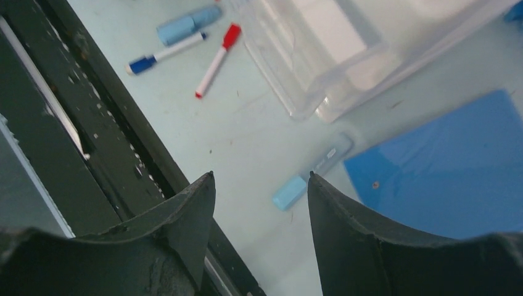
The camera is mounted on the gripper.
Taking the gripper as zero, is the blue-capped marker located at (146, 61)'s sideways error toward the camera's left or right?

left

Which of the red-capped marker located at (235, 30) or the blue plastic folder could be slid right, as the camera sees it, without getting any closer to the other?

the blue plastic folder

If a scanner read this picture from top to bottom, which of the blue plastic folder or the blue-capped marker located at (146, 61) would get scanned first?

the blue-capped marker

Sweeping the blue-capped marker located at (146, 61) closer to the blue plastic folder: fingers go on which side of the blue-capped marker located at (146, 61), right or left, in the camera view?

left

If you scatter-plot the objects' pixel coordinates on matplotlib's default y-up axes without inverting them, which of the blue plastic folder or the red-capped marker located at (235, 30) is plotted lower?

the red-capped marker

